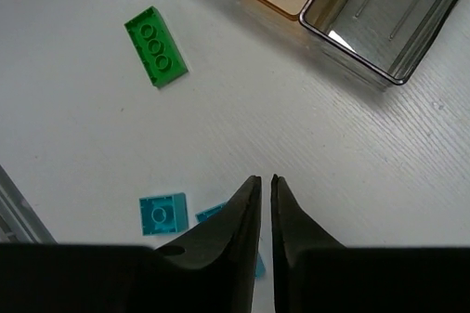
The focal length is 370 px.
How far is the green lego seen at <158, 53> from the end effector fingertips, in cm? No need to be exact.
About 22 centimeters.

